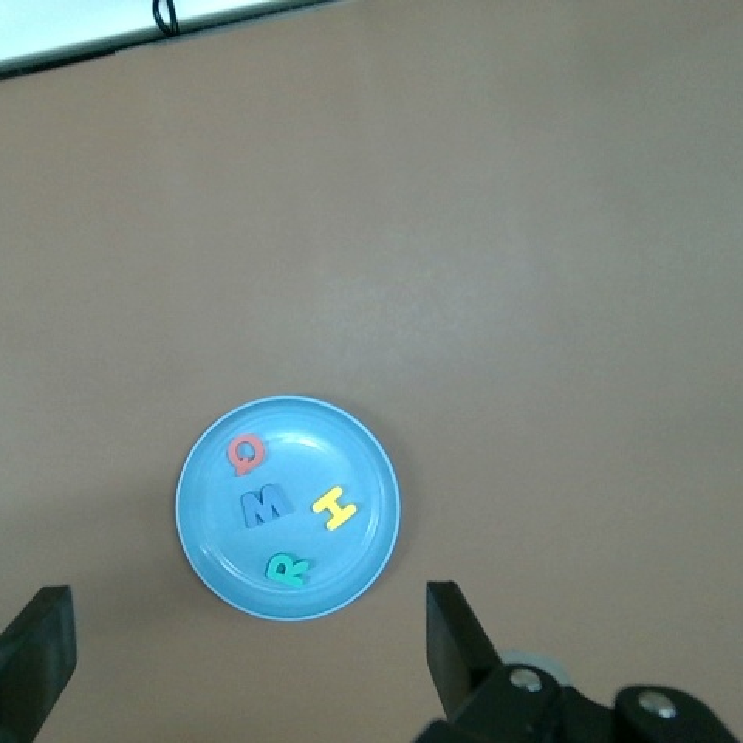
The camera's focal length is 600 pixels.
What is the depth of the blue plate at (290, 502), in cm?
53.0
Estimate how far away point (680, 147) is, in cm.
54.6
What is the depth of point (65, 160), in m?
0.562
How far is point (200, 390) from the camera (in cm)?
55.4
